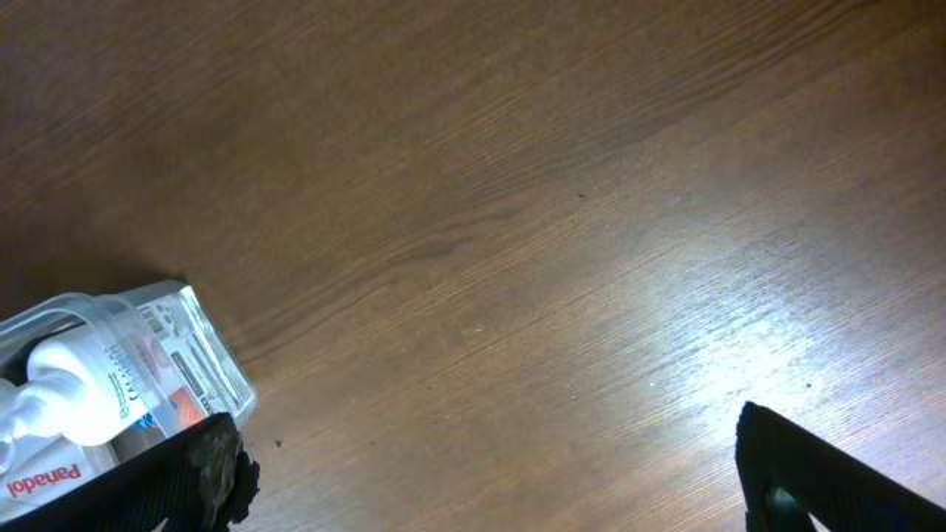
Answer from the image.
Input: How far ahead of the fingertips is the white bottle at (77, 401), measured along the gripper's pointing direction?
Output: 12cm
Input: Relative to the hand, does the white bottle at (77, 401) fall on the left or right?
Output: left
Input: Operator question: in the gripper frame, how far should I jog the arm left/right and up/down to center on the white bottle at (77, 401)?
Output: left: 20cm, down: 9cm
